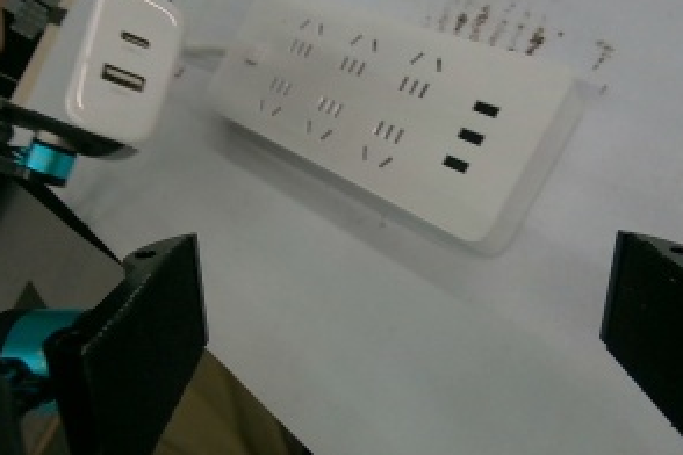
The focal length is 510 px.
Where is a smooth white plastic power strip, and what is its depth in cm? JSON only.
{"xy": [405, 126], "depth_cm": 24.4}
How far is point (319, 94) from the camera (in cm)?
27.8
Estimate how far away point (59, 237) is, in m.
1.847
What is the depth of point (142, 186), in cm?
38.4
